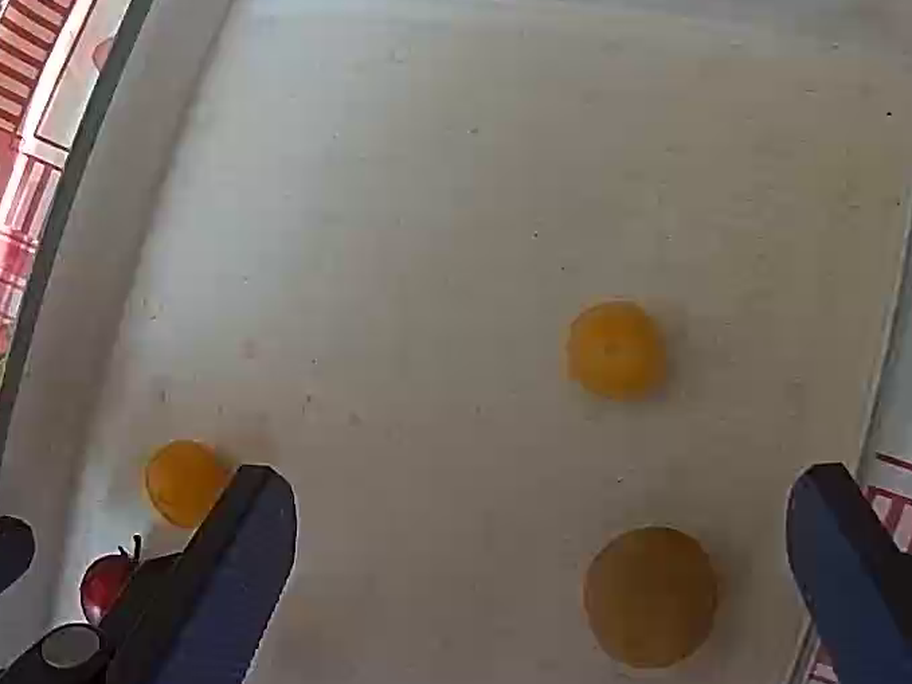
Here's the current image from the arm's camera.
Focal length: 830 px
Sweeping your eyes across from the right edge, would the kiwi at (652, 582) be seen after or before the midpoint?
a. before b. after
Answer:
a. before
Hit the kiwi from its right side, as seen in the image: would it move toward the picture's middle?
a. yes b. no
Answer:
a. yes
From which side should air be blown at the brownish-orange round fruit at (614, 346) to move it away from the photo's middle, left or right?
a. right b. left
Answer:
b. left
